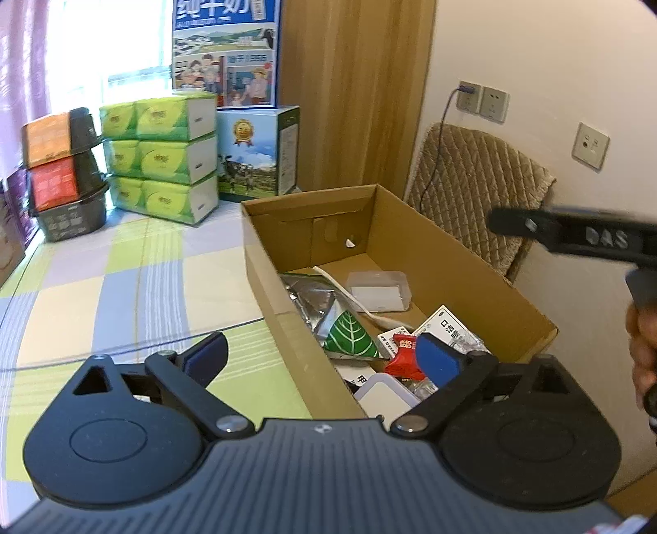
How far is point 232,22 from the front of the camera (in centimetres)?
43.9

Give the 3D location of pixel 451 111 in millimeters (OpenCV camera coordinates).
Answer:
(387, -451, 786)

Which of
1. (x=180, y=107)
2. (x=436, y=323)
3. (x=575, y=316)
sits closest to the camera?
(x=436, y=323)

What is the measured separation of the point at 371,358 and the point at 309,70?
2.221ft

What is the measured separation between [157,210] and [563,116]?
934 millimetres

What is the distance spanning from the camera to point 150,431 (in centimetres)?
5.1

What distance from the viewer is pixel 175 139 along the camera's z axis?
46.2 centimetres

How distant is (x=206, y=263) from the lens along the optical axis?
0.48 meters

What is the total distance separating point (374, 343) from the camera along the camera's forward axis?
322 millimetres

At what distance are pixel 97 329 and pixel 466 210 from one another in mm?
854

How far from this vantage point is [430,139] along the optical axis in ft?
2.67

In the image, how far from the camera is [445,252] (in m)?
0.36

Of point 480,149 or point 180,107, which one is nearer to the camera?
point 180,107

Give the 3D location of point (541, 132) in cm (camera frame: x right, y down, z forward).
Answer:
(53.4, -31.5, 55.9)

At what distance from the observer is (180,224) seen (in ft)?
1.84

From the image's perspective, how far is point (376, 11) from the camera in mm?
617

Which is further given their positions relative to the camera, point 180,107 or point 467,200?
point 467,200

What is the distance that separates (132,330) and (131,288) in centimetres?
8.8

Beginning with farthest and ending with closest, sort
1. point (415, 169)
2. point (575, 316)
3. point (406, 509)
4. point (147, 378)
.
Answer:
point (415, 169), point (575, 316), point (147, 378), point (406, 509)

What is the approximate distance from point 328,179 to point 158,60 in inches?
50.26

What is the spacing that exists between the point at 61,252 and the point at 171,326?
0.35 m

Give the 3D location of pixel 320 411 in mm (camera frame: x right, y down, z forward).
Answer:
(-2, 131, 246)

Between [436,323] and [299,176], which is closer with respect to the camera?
[436,323]
